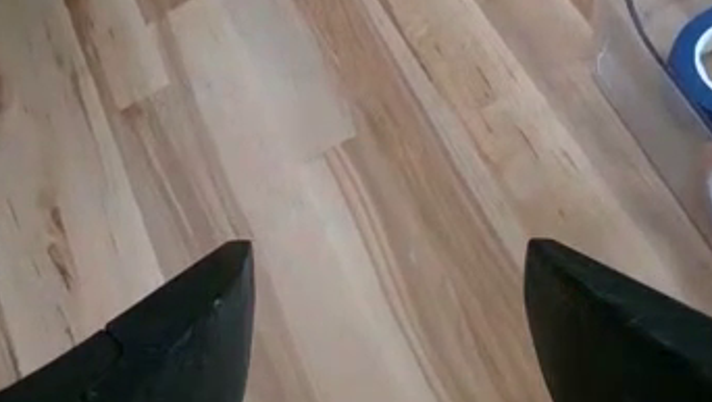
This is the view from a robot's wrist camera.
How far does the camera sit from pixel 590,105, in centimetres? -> Approx. 34.9 centimetres.
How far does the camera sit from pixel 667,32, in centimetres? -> Approx. 35.4 centimetres.
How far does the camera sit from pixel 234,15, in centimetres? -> Approx. 40.5 centimetres.
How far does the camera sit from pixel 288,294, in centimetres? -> Approx. 34.6 centimetres.
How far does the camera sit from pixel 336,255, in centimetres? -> Approx. 34.9 centimetres.
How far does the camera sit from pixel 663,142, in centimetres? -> Approx. 33.8 centimetres.
